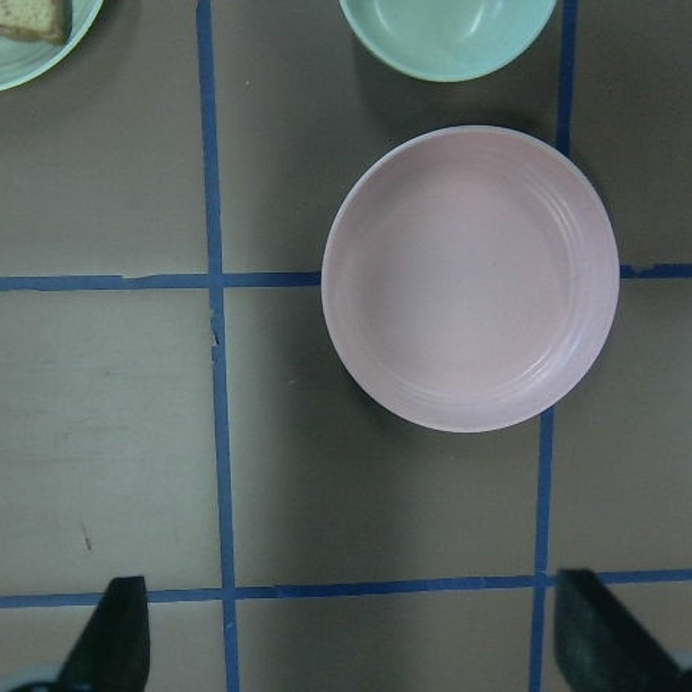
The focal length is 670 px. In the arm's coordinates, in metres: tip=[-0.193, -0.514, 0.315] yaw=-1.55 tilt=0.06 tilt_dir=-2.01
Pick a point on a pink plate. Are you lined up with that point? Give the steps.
Pink plate: pixel (472, 278)
Spot straight below the gripper: (293, 366)
Error right in the image ≈ 0.126 m
Error up in the image ≈ 0.061 m
Image right, in the arm's axes = (cos(yaw), sin(yaw)) = (cos(-1.55), sin(-1.55)) = (0.021, -1.000)
Image up, in the arm's axes = (-sin(yaw), cos(yaw)) = (1.000, 0.021)
Move = error right × image right + error up × image up = 0.126 × (0.021, -1.000) + 0.061 × (1.000, 0.021) = (0.064, -0.125) m
Goal = tip + move = (-0.193, -0.514) + (0.064, -0.125) = (-0.129, -0.639) m
Length of the move = √(0.064² + (-0.125)²) = 0.140 m
Lined up (within 0.02 m)? 0.140 ≥ 0.02, so no
